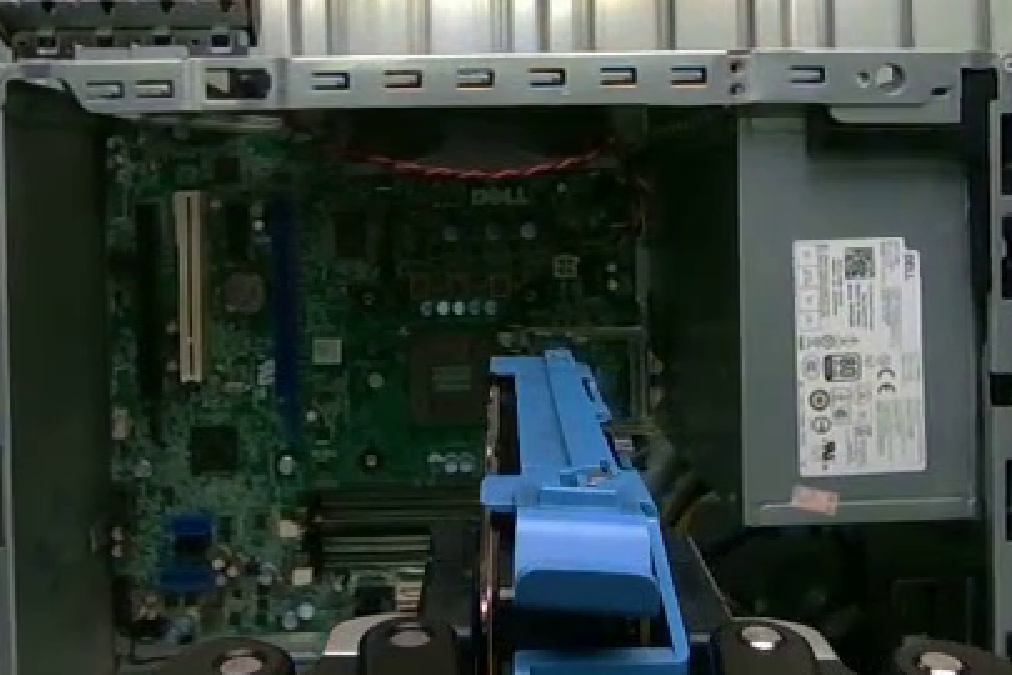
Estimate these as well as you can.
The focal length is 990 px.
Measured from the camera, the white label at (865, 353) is 32 cm away.
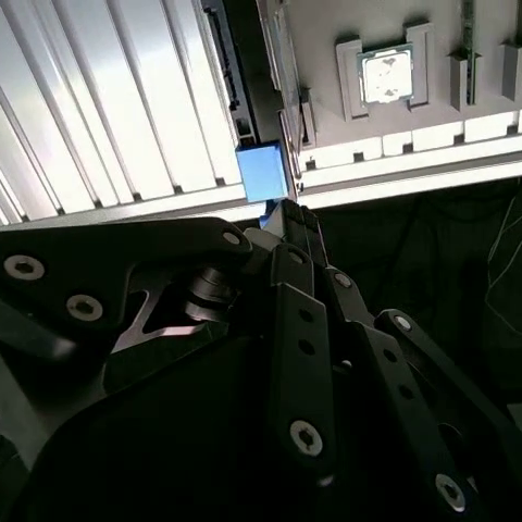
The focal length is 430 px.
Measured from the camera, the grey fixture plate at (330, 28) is 30 cm away.
